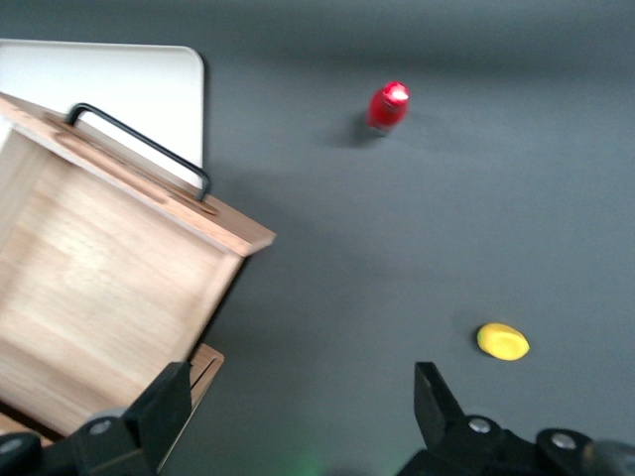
Operator: Range to the point at column 360, row 26? Use millimeters.
Robot: 620
Operator: Can you tell how far the point at column 591, row 363 is from the camera? Use millimeters.
Robot: 675
Operator: What's the distance to the point at column 562, row 250 from the camera position? Use millimeters.
Robot: 652
